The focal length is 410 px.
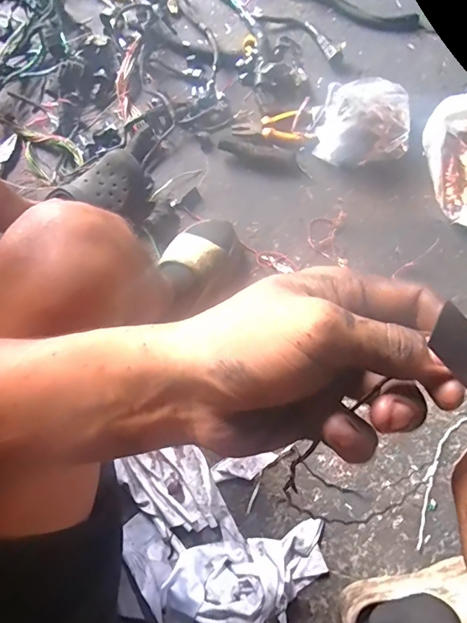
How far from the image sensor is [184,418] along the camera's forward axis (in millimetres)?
179

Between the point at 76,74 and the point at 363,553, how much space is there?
1.028 m

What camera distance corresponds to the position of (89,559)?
0.377m

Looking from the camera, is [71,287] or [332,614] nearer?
[71,287]

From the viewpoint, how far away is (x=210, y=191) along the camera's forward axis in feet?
2.613

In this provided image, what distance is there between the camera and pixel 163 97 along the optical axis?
0.826 metres

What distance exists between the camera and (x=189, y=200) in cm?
79.7

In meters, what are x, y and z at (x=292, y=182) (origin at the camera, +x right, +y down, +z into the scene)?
(0.112, -0.247, 0.781)

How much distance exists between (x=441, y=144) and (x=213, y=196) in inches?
16.82

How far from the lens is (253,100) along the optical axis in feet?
2.689

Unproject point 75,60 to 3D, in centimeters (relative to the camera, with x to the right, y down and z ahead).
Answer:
(-32.5, -51.7, 83.6)

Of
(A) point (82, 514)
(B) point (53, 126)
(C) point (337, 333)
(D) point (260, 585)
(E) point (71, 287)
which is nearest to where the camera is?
(C) point (337, 333)

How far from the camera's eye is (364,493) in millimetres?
673

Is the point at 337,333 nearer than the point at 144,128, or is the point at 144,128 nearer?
the point at 337,333

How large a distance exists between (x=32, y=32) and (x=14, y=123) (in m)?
0.205

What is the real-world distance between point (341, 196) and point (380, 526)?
562mm

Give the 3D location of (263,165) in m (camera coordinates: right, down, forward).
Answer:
(0.058, -0.283, 0.789)

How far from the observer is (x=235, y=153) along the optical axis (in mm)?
796

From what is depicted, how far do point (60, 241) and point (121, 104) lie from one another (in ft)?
2.316

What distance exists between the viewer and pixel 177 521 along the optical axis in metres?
0.671

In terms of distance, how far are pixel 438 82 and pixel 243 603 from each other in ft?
3.153

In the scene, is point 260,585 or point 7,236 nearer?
point 7,236

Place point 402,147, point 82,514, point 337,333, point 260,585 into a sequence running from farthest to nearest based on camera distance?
point 402,147
point 260,585
point 82,514
point 337,333
